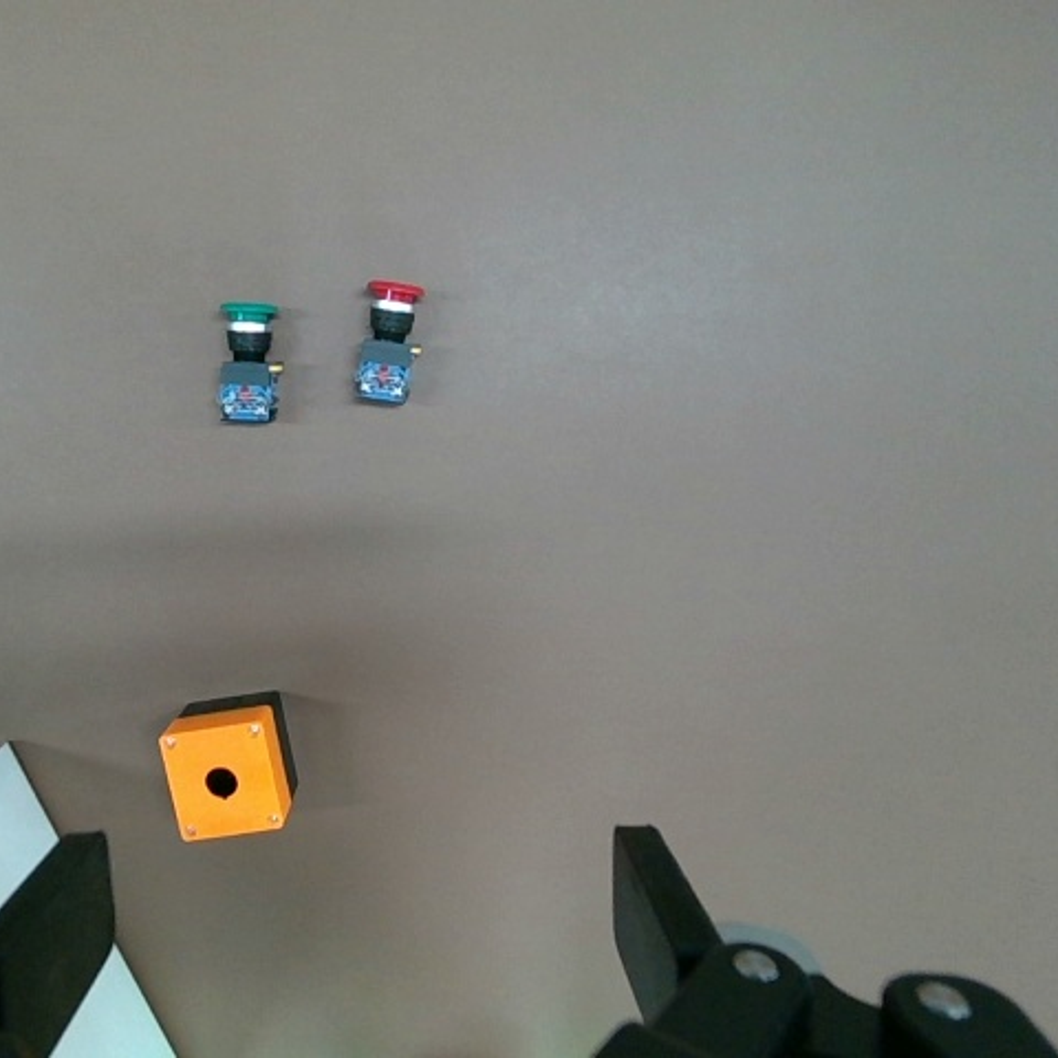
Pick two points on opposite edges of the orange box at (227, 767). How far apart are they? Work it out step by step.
True size ≈ 8.3 cm
Edges: (168, 779), (289, 755)
Size in pixels = √((289 − 168)² + (779 − 755)²) = 123 px
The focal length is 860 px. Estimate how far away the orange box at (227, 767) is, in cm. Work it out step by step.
Depth = focal length × true size ÷ size in pixels = 860 × 8.3 ÷ 123 = 58.0 cm
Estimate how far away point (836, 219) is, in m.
0.562
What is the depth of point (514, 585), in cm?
61.2
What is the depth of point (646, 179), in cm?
56.2
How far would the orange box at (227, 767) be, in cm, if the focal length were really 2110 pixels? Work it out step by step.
Depth = focal length × true size ÷ size in pixels = 2110 × 8.3 ÷ 123 = 142.4 cm
